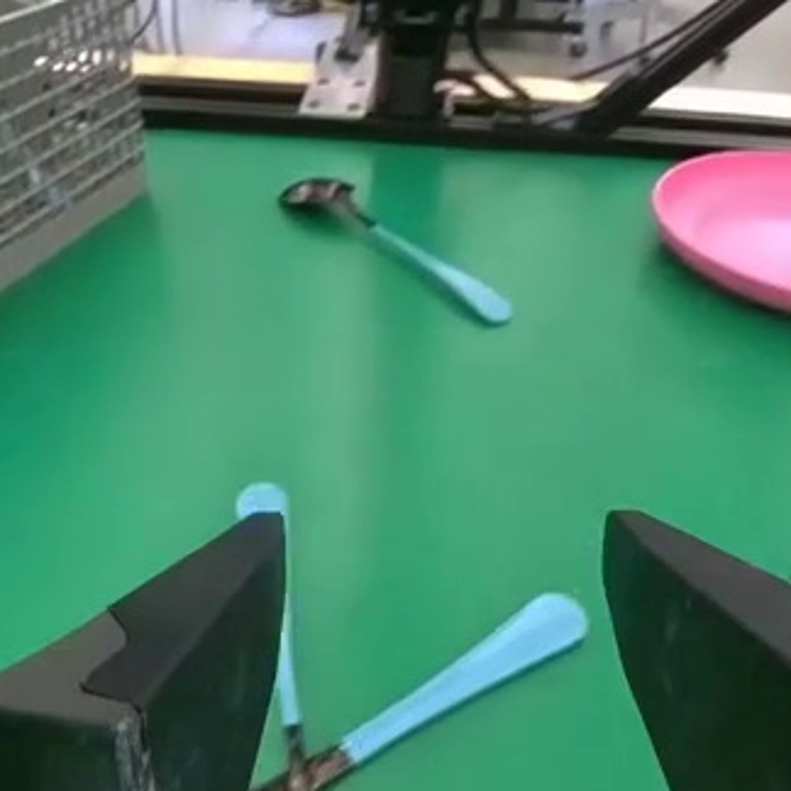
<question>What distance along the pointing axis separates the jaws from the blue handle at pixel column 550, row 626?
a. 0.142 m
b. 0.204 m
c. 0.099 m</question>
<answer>a.</answer>
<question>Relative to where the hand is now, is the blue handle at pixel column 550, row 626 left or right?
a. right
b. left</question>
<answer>a.</answer>
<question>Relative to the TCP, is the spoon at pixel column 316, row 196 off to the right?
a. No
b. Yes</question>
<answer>a.</answer>
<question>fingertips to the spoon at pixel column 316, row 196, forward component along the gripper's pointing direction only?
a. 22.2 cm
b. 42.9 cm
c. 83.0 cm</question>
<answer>b.</answer>
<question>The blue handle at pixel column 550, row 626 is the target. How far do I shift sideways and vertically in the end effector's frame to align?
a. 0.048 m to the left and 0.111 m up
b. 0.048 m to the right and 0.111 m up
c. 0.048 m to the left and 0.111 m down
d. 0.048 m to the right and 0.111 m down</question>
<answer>d.</answer>
